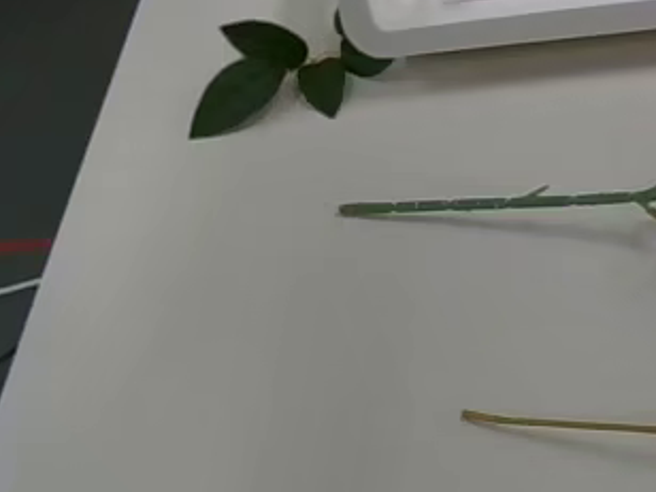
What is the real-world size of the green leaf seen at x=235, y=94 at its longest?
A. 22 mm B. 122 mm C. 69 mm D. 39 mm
C
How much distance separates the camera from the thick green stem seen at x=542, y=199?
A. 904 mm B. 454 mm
B
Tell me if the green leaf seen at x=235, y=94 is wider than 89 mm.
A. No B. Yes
A
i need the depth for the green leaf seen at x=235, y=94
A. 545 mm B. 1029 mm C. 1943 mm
A
